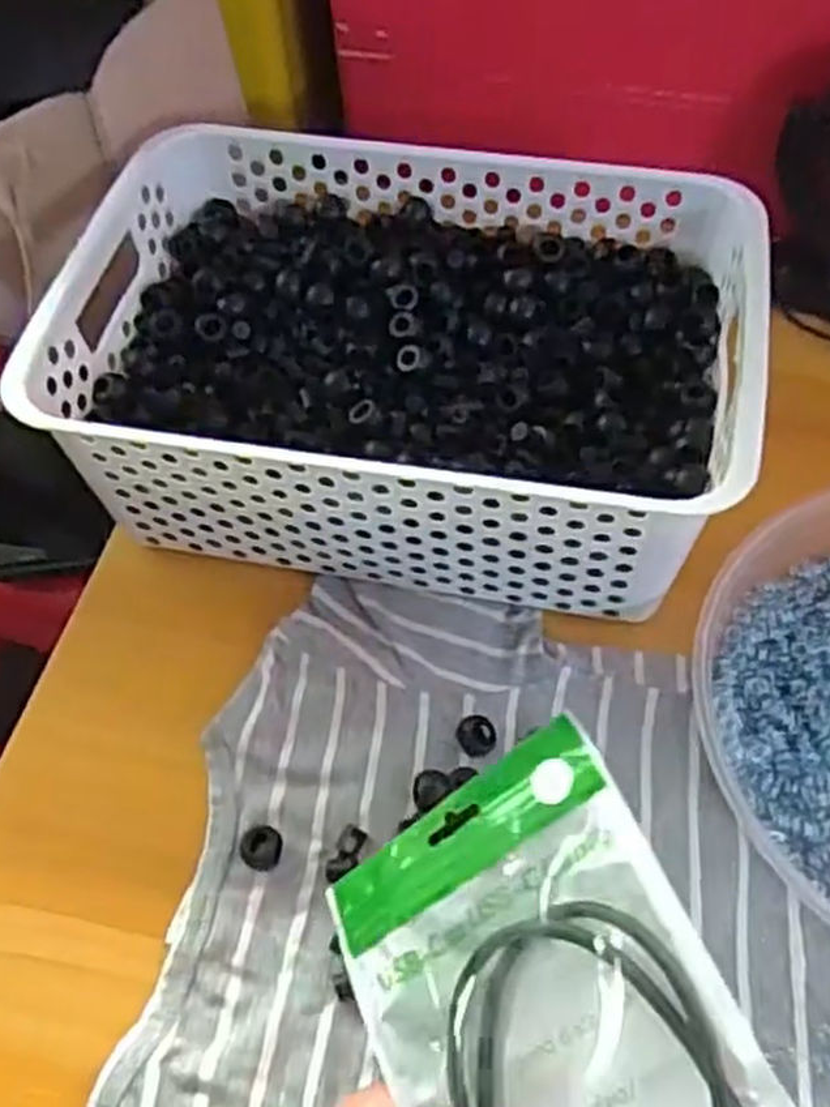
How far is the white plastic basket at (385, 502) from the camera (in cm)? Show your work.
Opposite edges: (4, 362), (767, 439)
Actual size ≈ 37.2 cm
Size in pixels = sqrt((767 - 4)^2 + (439 - 362)^2) = 767 px
Focal length ≈ 980 px
Depth = focal length * actual size / size in pixels = 980 * 37.2 / 767 = 47.5 cm
